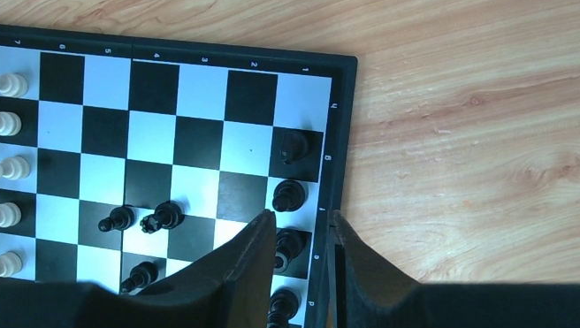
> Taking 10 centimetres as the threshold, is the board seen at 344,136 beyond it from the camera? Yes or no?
yes
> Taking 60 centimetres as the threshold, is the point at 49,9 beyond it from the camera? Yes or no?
no
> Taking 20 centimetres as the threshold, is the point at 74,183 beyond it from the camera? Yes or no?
yes
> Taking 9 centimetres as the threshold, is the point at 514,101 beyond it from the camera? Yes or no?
yes
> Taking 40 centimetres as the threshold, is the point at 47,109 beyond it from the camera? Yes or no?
no
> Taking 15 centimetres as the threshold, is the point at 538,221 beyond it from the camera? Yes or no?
yes
